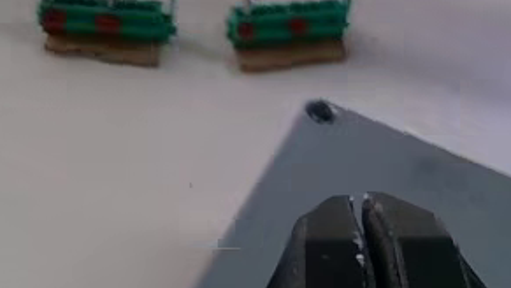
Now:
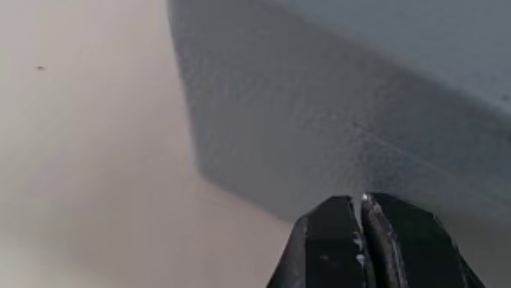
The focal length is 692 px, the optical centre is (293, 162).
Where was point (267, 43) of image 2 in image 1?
out of view
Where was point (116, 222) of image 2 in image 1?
out of view
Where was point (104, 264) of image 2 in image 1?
out of view
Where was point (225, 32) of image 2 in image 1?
out of view
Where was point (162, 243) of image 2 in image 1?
out of view
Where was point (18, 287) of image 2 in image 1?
out of view
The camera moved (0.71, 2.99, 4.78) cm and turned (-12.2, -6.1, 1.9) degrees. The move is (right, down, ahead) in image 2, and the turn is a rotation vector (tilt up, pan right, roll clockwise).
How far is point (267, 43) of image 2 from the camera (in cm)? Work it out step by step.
In image 1: out of view, so can't triangulate
Depth by eye ≈ 8.3 cm
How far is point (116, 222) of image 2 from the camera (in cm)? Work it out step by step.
In image 1: out of view, so can't triangulate
Depth by eye ≈ 12.9 cm
